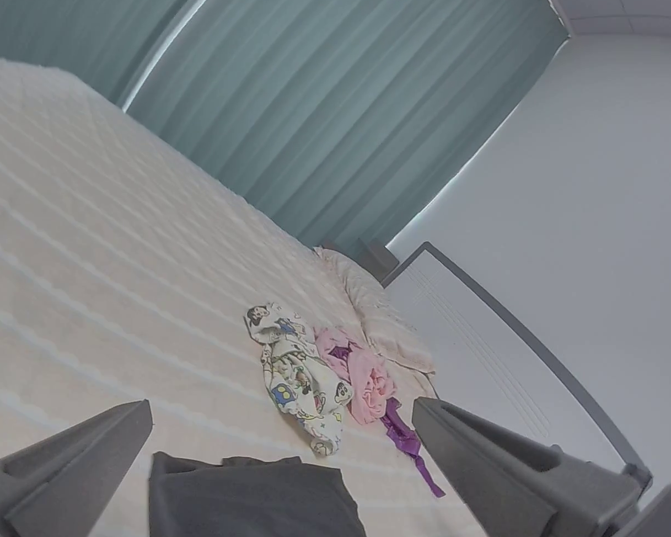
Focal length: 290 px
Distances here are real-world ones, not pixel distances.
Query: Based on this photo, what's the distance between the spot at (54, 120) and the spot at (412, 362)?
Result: 1445 millimeters.
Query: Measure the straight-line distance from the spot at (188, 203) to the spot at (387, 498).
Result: 875 millimeters.
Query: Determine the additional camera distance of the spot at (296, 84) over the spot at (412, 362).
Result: 217 millimeters.
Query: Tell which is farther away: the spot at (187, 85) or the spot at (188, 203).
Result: The spot at (187, 85).
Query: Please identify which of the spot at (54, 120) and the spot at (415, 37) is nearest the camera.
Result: The spot at (54, 120).
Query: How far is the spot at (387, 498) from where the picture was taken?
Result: 457 millimeters.
